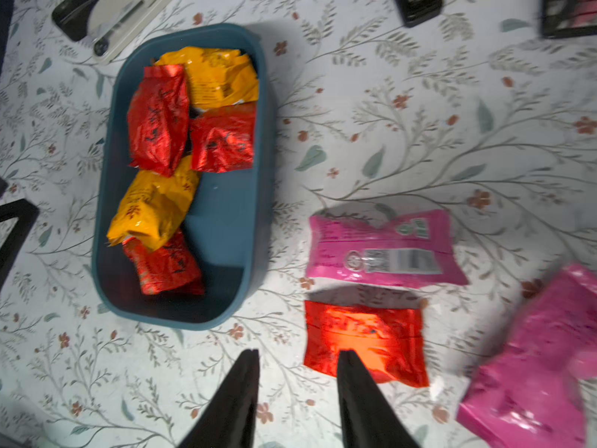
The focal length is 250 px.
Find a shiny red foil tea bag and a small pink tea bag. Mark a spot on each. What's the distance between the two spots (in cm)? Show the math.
Shiny red foil tea bag: at (377, 332), depth ≈ 19.8 cm
Small pink tea bag: at (402, 254), depth ≈ 17.3 cm
Offset across the image ≈ 6.1 cm
Depth offset = 19.8 − 17.3 = 2.5 cm
Straight-line distance = √(offset across the image² + depth offset²) = √(6.1² + 2.5²) = 6.6 cm
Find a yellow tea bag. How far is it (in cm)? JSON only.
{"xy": [156, 201], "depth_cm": 23.5}
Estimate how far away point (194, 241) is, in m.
0.28
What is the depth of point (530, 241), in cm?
20.0
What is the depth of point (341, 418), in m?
0.09
